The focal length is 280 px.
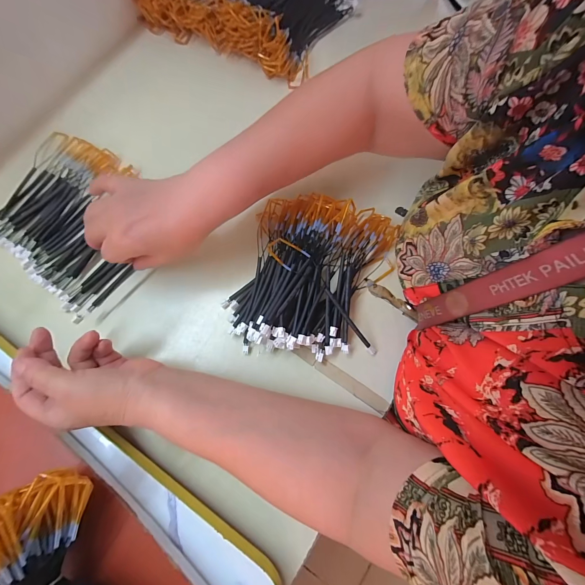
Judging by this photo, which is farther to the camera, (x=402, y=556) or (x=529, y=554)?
(x=402, y=556)

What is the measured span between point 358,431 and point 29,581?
257 mm

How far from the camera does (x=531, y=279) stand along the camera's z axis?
180 millimetres

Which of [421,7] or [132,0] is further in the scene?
[421,7]

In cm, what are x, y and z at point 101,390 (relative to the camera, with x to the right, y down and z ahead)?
(-15.4, 7.9, 22.8)

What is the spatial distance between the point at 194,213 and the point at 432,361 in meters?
0.247

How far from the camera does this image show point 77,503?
21.8 centimetres

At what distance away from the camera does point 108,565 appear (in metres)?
0.227

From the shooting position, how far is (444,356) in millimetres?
235

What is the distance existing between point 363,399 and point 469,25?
313 mm

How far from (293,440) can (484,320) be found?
0.583 feet

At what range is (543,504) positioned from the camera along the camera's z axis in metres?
0.142

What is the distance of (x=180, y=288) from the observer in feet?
1.122

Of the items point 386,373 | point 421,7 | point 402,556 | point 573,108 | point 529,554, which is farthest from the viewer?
point 421,7

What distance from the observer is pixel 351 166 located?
0.370 metres

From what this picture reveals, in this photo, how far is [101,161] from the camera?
0.372 metres

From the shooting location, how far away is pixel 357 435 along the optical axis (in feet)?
0.809

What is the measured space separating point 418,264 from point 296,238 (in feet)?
0.444

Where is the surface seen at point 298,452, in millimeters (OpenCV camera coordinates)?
(5, 131, 232)

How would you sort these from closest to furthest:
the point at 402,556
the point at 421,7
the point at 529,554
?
the point at 529,554 < the point at 402,556 < the point at 421,7

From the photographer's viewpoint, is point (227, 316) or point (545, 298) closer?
point (545, 298)

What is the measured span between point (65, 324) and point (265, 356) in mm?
236

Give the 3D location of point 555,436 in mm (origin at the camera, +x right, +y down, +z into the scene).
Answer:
(137, 75, 148)
